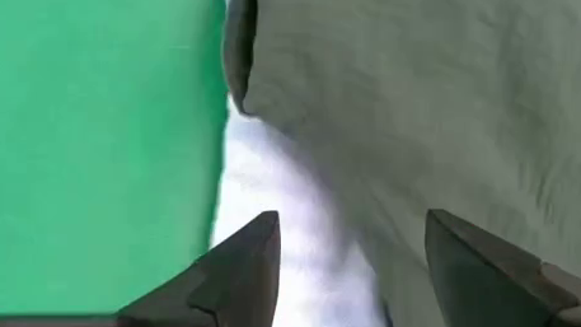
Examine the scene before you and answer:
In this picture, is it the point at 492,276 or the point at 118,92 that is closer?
the point at 492,276

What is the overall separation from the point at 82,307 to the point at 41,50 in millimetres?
147

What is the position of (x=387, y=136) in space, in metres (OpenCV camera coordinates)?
(0.050, -0.014, 0.213)

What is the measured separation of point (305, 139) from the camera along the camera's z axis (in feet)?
0.715

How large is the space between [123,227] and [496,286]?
0.726 feet

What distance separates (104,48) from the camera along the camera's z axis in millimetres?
226

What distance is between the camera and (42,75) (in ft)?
0.725

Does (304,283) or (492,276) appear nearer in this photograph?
(492,276)

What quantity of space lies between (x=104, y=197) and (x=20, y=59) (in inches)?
3.27

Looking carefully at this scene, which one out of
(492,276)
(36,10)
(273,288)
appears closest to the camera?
(492,276)

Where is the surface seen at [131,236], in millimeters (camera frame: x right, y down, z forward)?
(-94, 43, 249)

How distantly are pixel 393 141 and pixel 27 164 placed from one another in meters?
0.195

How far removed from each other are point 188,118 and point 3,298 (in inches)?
5.71

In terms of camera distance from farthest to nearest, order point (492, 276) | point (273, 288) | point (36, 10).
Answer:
point (36, 10)
point (273, 288)
point (492, 276)

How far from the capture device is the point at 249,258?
78 mm

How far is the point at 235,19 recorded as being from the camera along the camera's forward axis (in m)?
0.204

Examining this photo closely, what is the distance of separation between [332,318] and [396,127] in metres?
0.119

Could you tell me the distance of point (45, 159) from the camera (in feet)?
0.750

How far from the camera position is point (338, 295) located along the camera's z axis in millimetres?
243

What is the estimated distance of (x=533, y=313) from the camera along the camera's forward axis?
0.061 meters

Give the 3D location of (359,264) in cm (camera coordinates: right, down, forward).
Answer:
(4.1, 6.0, 24.5)

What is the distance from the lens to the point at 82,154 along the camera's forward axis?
9.15 inches

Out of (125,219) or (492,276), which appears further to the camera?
(125,219)
